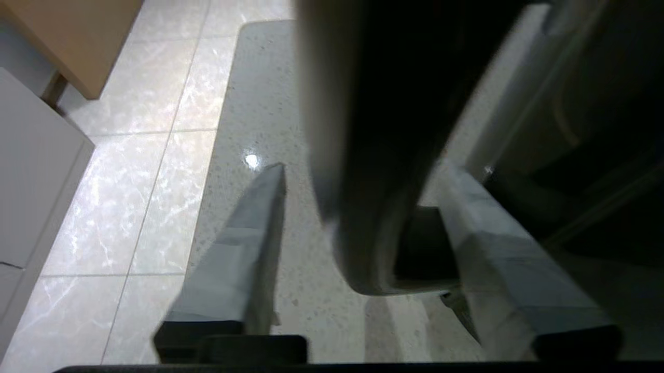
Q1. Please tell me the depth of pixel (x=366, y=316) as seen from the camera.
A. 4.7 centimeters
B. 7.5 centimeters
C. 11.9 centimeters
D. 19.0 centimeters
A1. D.

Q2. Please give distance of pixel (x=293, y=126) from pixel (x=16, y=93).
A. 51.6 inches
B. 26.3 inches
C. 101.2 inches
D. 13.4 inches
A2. A.

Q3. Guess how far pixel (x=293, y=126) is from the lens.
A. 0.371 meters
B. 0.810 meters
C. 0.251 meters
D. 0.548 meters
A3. C.

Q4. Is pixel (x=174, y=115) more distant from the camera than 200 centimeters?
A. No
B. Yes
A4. A.

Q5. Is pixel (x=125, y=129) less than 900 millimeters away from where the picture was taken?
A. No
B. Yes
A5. A.

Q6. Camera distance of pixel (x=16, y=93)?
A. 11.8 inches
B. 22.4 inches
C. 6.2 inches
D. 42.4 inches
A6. D.

